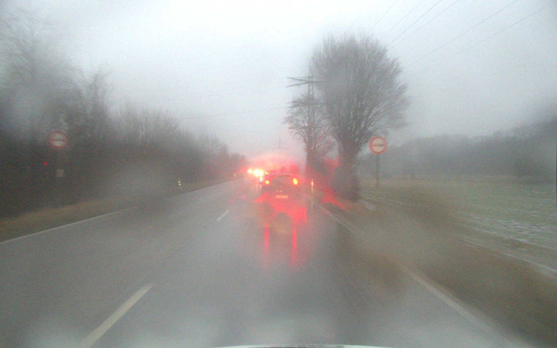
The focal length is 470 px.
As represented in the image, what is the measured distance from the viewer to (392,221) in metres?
14.0

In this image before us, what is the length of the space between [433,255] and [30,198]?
16.7 meters

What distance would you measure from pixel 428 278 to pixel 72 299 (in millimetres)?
4949

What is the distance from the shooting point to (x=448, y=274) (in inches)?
280

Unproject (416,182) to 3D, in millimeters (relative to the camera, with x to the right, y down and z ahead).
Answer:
(4403, 352, 15443)

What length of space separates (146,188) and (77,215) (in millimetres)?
23178

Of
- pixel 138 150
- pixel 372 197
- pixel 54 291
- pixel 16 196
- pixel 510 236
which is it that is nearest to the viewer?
pixel 54 291

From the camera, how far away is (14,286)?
241 inches

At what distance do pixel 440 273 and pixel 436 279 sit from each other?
242 mm

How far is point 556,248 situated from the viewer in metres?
19.0

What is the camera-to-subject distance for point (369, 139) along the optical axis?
50.9 ft

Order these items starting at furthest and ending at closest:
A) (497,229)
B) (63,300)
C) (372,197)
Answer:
(497,229) → (372,197) → (63,300)

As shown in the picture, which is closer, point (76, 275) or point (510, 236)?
point (76, 275)

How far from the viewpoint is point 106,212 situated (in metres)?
17.1

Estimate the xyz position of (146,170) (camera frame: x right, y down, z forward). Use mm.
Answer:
(-12782, -16, 43720)

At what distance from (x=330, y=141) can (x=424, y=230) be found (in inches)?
209

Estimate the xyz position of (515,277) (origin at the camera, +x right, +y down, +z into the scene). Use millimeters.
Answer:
(3144, 1373, 6338)

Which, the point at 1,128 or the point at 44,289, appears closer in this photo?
the point at 44,289

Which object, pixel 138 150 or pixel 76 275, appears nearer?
pixel 76 275

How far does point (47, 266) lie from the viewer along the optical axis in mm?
7601

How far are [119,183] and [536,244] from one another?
22.7 metres

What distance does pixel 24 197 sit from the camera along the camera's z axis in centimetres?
1851

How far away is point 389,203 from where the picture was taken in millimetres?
15354
